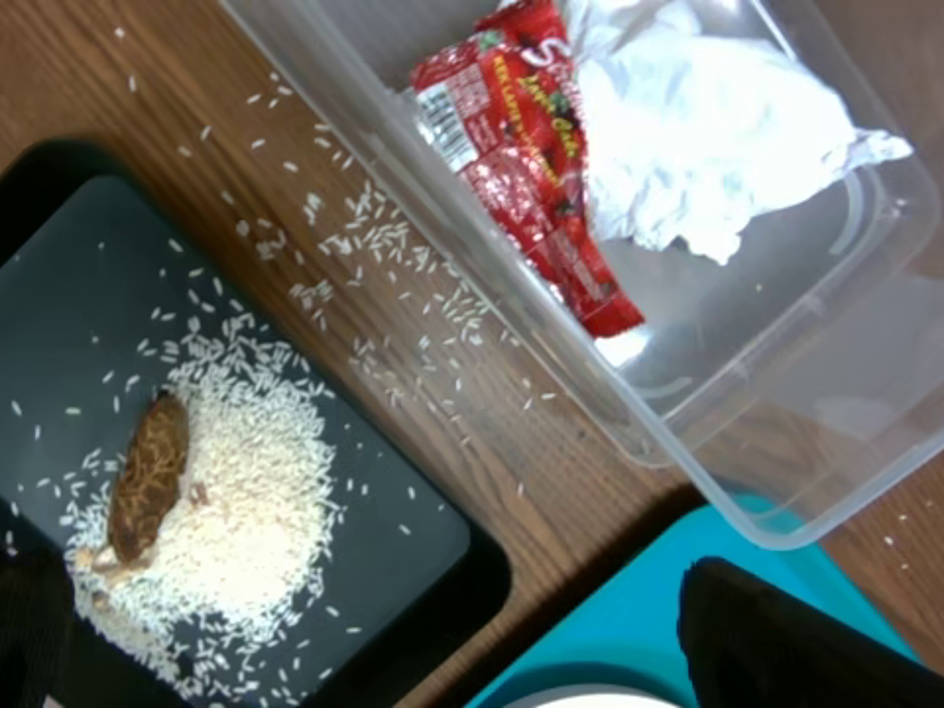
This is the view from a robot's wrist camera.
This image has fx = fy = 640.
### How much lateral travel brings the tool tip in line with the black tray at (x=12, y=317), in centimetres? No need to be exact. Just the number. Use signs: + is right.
-16

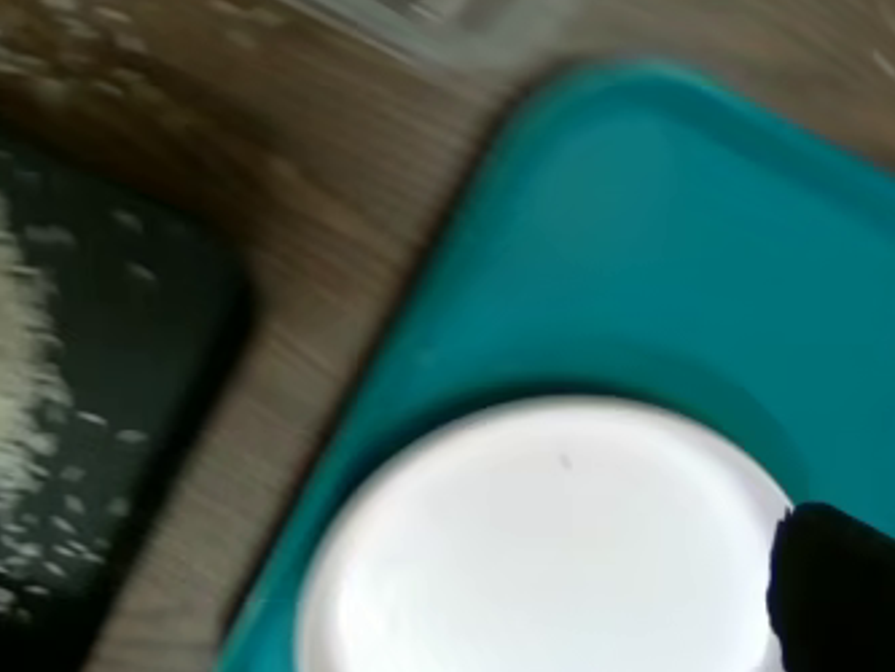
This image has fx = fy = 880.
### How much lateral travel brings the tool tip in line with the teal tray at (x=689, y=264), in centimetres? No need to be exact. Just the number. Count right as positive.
11

